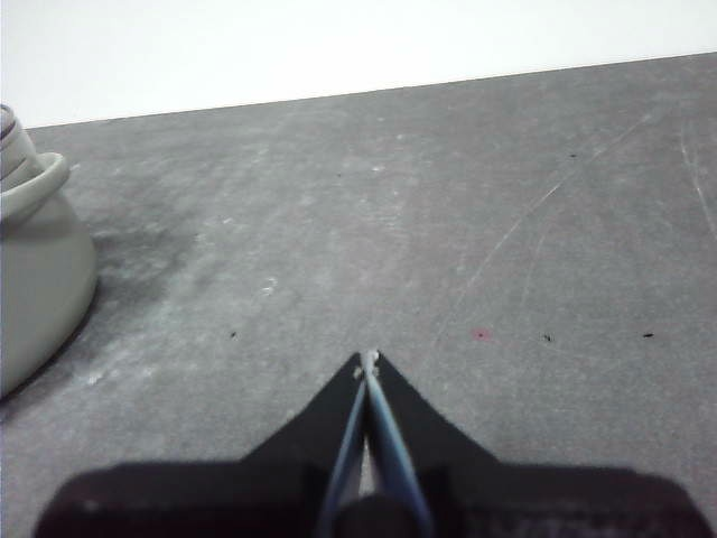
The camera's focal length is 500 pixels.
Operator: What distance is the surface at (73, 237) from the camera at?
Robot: Its depth is about 0.344 metres.
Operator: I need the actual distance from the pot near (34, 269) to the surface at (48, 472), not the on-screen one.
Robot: It comes to 0.115 metres.
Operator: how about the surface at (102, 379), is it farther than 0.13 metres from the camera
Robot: Yes
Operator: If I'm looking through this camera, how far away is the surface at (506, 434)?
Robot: It's 0.241 metres away.
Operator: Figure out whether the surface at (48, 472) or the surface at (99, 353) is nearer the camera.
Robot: Should be the surface at (48, 472).
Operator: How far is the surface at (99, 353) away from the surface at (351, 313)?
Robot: About 0.169 metres.
